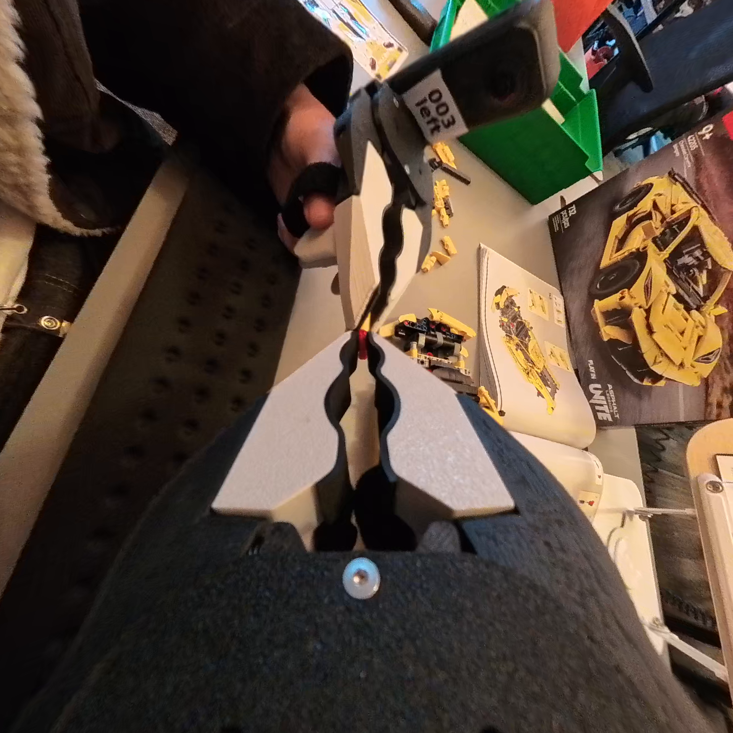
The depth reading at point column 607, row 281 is 469 mm.
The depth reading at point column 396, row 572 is 50 mm.
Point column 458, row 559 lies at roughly 52 mm from the camera.
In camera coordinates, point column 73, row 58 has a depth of 159 mm.
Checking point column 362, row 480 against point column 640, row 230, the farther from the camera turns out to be point column 640, row 230.
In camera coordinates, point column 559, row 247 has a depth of 539 mm.
